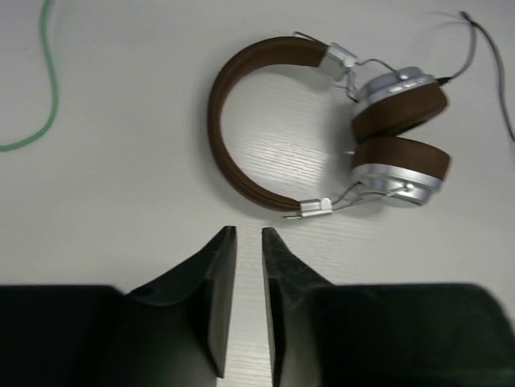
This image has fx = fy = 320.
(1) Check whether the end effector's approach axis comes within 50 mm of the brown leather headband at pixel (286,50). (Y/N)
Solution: Y
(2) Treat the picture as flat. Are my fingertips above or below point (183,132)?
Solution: below
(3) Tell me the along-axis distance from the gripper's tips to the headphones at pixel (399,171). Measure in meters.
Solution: 0.09
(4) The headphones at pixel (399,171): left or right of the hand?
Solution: right
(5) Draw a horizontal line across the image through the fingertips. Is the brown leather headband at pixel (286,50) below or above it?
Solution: above
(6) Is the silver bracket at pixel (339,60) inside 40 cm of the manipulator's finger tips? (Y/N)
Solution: Y
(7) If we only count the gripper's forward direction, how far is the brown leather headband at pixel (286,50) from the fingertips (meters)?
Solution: 0.19
